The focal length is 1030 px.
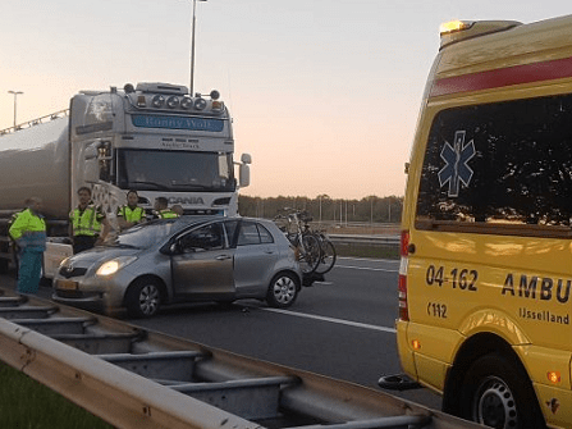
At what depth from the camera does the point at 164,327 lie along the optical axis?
13.3 metres

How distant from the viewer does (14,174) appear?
23.1 m

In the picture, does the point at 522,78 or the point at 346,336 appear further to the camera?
the point at 346,336

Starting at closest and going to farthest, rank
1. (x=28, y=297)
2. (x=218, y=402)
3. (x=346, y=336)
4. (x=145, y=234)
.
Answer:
(x=218, y=402), (x=28, y=297), (x=346, y=336), (x=145, y=234)

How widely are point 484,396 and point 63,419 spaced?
255 centimetres

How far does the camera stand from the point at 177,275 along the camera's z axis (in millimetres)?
14308

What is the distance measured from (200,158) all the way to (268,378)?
44.8ft

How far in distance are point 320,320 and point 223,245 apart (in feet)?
6.07

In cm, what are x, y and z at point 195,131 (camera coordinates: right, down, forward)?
(-162, -148, 1849)

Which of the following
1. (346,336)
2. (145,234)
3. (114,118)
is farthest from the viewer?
(114,118)

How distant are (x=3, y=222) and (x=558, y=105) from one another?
19949 mm

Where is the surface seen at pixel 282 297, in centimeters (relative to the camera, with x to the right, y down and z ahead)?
(-6, 124, 1545)

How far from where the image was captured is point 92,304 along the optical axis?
13956mm

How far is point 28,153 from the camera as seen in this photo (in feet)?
72.6

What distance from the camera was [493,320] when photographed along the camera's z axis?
567 cm

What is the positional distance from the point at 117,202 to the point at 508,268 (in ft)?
41.8

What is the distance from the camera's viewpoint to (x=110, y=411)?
4.59 m

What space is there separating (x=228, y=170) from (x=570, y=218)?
45.6 ft

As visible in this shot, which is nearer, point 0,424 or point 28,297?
point 0,424

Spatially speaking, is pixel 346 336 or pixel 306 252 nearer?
pixel 346 336

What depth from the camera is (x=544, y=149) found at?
18.1 feet

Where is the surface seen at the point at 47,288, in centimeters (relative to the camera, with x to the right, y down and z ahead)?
(-442, 138, 1931)

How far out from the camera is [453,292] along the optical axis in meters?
6.04
